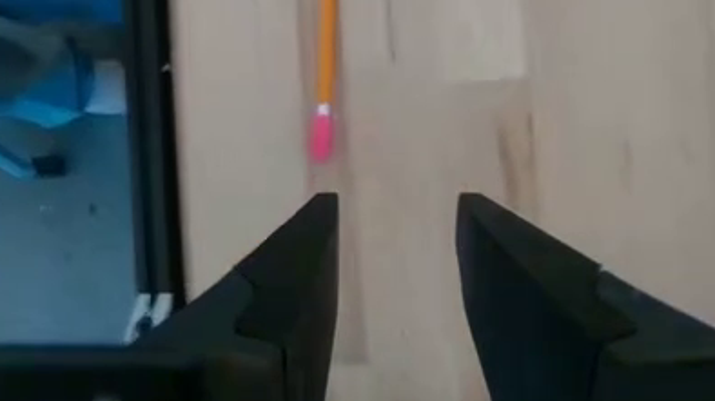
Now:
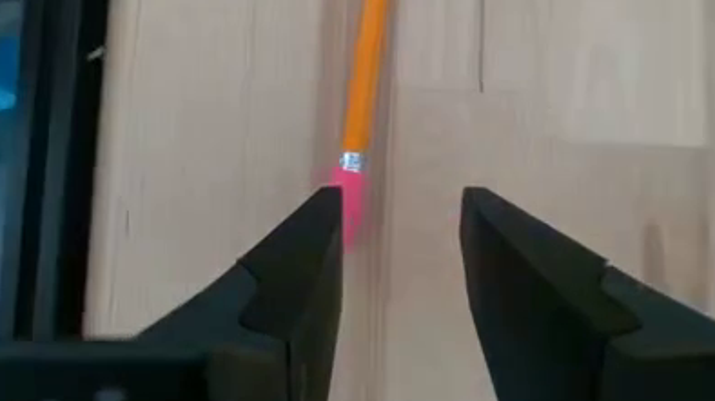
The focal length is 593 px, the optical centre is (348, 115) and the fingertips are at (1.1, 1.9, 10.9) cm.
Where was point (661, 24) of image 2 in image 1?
[494, 5]
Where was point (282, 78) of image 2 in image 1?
[279, 71]
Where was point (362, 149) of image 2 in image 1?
[329, 101]
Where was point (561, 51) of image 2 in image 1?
[438, 29]
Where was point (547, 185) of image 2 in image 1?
[438, 112]
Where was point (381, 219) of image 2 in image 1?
[346, 144]
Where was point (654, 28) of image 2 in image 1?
[490, 8]
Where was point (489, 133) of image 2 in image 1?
[401, 83]
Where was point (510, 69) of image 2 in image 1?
[409, 44]
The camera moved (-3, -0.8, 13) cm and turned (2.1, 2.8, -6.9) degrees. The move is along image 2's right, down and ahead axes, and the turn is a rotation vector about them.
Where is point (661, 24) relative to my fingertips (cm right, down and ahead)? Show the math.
Same point in image 1: (494, 5)
Lens distortion: small
Corrected for the turn = (494, 5) rotated by (-2.1, -2.8, 6.9) degrees = (474, 45)
Parallax in x = 474 - 661 = -187 px
Pixels from centre = 474 - 348 = 126 px
Depth = (focal length * move right - pixels from centre * move ahead) / parallax = (593 * (-3) - 126 * 13) / (-187) = (-1779 - 1638) / (-187) = -3417 / (-187) = 18.3 cm
Right of the camera = (x - centre x) * depth / focal length = (661 - 348) * 18.3 / 593 = 9.7 cm
Down from the camera = (y - centre y) * depth / focal length = (24 - 115) * 18.3 / 593 = -2.8 cm
From the fingertips = (right, down, depth) - fingertips = (9.7, -2.8, 18.3) - (1.1, 1.9, 10.9) = (8.6, -4.7, 7.4) cm
Between the fingers? no
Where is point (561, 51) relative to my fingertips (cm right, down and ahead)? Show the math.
Same point in image 1: (438, 29)
Lens distortion: small
Corrected for the turn = (438, 29) rotated by (-2.1, -2.8, 6.9) degrees = (417, 61)
Parallax in x = 417 - 561 = -144 px
Pixels from centre = 417 - 348 = 69 px
Depth = (focal length * move right - pixels from centre * move ahead) / parallax = (593 * (-3) - 69 * 13) / (-144) = (-1779 - 897) / (-144) = -2676 / (-144) = 18.6 cm
Right of the camera = (x - centre x) * depth / focal length = (561 - 348) * 18.6 / 593 = 6.7 cm
Down from the camera = (y - centre y) * depth / focal length = (51 - 115) * 18.6 / 593 = -2.0 cm
From the fingertips = (right, down, depth) - fingertips = (6.7, -2.0, 18.6) - (1.1, 1.9, 10.9) = (5.6, -3.9, 7.7) cm
Between the fingers? no
